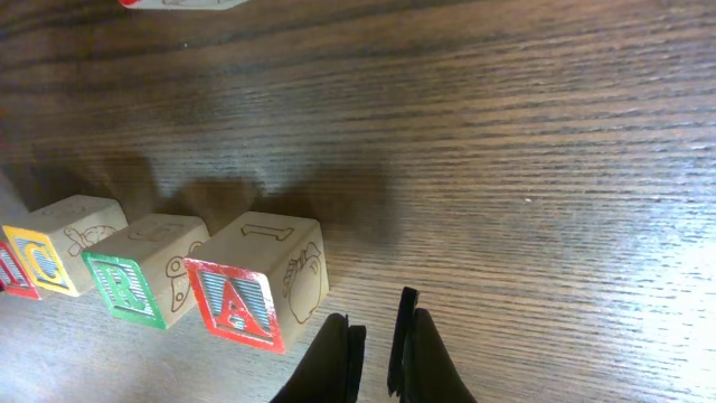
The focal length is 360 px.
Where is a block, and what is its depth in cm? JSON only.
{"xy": [257, 268], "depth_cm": 9.8}
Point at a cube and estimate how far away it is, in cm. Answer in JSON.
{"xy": [135, 264], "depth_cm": 11.6}
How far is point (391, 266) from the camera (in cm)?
11.6
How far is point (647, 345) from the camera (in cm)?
9.5
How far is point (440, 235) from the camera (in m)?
0.104
